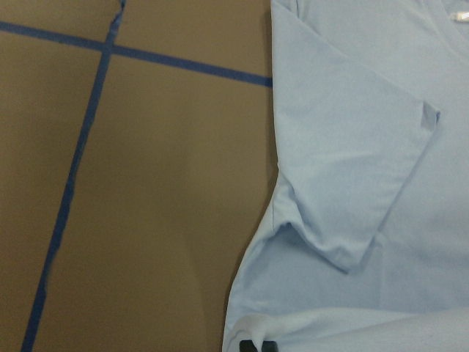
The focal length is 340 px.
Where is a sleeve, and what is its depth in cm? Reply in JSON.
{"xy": [354, 133], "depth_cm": 32.9}
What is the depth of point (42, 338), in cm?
30.0
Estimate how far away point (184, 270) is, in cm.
31.3
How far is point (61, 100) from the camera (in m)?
0.333
